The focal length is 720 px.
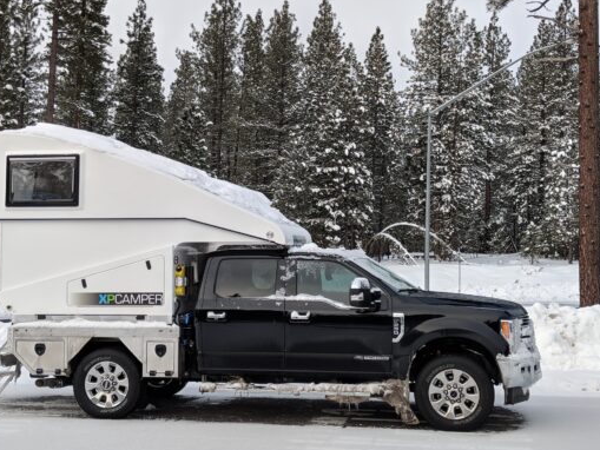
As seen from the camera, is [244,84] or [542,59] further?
[244,84]

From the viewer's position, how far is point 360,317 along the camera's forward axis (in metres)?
8.05

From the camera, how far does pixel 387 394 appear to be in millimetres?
7939

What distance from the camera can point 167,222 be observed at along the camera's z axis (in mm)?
8733

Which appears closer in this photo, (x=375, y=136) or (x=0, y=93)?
(x=0, y=93)

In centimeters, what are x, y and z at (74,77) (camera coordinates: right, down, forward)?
(-1070, -703, 3439)

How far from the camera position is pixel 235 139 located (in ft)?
186

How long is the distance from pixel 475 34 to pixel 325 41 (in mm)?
10242

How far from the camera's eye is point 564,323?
1254 cm

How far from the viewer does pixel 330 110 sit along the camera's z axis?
135ft

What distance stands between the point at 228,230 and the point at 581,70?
32.8 feet

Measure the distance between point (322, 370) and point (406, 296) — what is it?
4.13 feet

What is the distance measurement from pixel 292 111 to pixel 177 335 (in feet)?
136

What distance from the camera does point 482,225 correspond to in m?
61.9

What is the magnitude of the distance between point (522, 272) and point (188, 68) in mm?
33736

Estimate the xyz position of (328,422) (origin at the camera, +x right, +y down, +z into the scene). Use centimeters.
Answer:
(33, 230, 841)

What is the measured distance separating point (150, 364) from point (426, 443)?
3.32m

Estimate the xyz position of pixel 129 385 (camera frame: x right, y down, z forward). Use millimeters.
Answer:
(-2041, 1921, 8642)

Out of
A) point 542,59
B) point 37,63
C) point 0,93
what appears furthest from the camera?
point 37,63

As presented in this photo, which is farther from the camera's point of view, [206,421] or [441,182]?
[441,182]

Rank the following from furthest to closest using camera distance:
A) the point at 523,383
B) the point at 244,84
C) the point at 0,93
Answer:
the point at 244,84 > the point at 0,93 > the point at 523,383

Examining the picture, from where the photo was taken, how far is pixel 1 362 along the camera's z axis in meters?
8.85

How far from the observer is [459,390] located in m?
7.87
